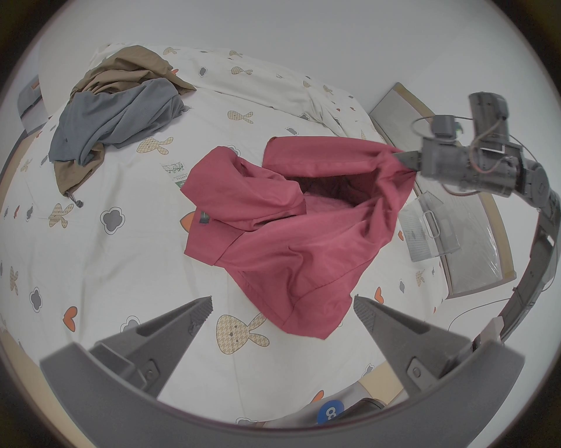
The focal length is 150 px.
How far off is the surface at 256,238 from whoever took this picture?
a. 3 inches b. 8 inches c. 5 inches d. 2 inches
b. 8 inches
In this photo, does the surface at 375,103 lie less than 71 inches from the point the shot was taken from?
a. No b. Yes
b. Yes
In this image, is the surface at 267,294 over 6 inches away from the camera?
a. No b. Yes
b. Yes
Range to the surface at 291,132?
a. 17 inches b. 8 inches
a. 17 inches
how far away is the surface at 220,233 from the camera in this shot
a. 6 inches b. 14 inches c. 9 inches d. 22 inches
c. 9 inches
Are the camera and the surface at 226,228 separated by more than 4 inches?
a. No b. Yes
b. Yes
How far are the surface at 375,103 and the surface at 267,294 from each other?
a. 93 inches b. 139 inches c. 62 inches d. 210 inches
c. 62 inches
